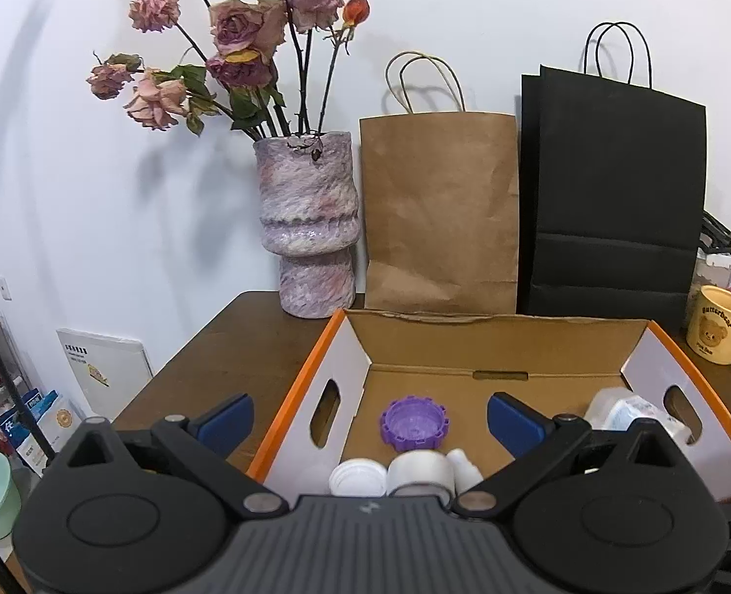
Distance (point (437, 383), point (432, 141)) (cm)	29
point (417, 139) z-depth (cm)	44
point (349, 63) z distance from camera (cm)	45
